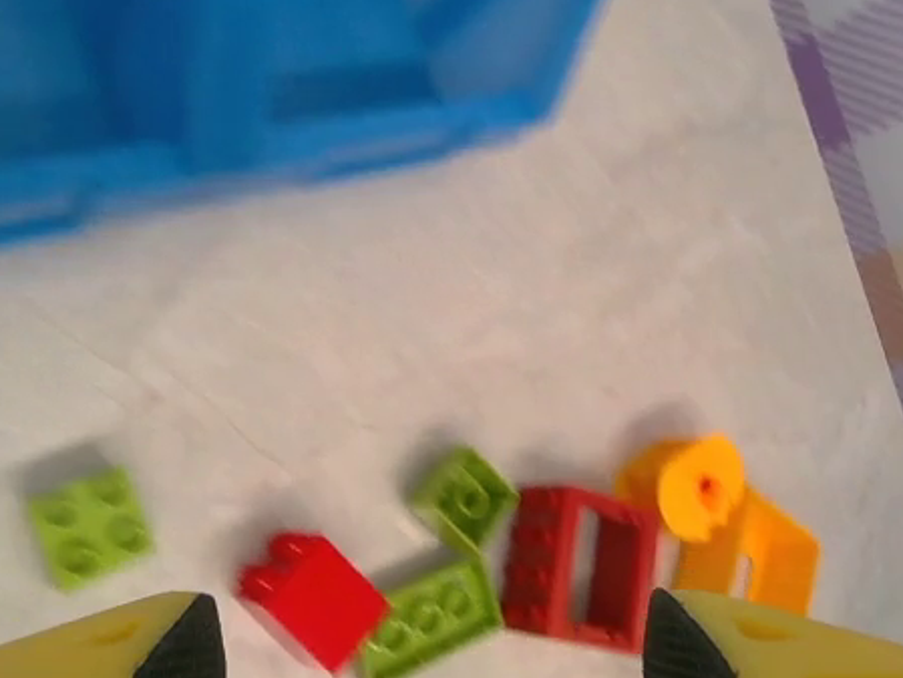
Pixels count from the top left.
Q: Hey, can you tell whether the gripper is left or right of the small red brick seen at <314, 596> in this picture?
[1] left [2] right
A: [2] right
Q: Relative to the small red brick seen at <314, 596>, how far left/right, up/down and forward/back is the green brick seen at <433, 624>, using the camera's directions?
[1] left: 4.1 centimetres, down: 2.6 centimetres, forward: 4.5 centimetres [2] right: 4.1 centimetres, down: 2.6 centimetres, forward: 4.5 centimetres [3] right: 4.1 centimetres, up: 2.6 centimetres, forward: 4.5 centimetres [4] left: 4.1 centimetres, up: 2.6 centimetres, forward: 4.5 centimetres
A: [2] right: 4.1 centimetres, down: 2.6 centimetres, forward: 4.5 centimetres
